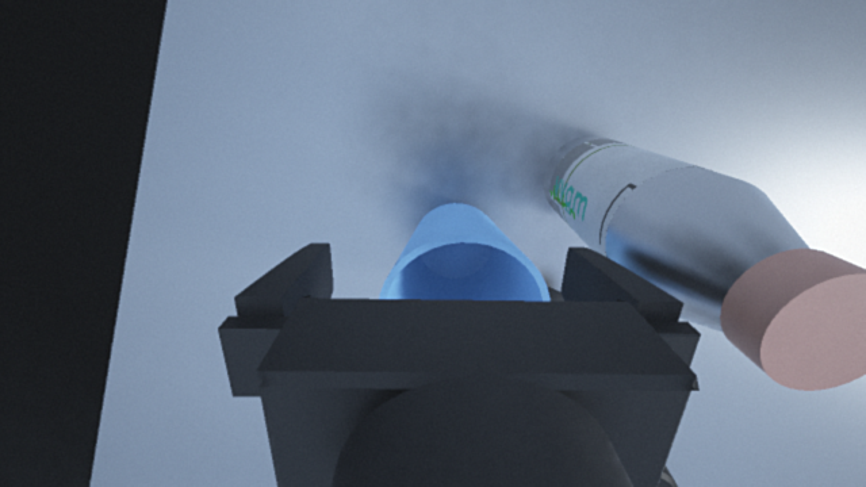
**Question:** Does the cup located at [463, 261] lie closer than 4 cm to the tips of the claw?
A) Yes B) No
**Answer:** B

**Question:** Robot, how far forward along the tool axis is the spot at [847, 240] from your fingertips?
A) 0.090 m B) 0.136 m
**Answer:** A

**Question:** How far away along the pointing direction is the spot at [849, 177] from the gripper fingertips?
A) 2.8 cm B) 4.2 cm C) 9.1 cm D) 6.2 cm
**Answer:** C

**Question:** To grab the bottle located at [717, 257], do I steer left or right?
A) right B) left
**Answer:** A

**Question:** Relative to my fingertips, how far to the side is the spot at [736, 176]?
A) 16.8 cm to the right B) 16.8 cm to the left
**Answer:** A

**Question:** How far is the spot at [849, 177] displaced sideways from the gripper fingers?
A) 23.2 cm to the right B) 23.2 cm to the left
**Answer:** A

